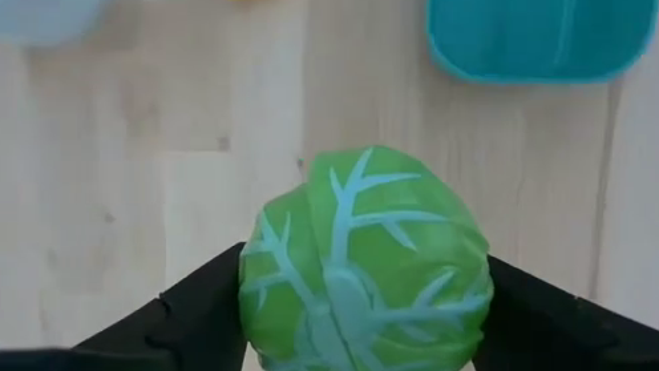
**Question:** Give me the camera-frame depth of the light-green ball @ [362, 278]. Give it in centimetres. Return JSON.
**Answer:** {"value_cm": 7.3}

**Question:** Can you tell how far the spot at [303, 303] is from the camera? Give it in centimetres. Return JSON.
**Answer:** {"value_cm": 7.5}

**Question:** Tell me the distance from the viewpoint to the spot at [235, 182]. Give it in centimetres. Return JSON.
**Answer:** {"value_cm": 28.2}

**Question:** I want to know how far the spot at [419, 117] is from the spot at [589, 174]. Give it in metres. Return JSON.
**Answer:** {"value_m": 0.112}

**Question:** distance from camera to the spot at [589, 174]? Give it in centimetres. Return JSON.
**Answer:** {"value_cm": 27.1}

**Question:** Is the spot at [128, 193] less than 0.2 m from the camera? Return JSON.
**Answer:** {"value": false}

